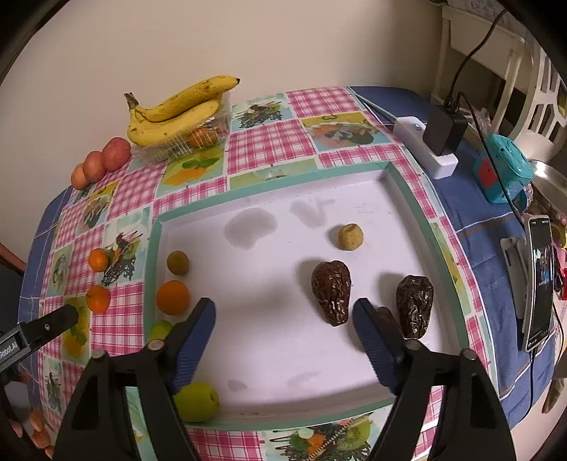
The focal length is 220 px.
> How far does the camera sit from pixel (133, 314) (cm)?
21.1 centimetres
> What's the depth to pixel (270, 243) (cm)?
22.2 centimetres
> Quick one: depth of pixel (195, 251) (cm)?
23.1 centimetres
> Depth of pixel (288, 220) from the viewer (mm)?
231 millimetres
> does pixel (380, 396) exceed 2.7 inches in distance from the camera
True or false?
true
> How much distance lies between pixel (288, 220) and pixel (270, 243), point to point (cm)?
3.2 centimetres
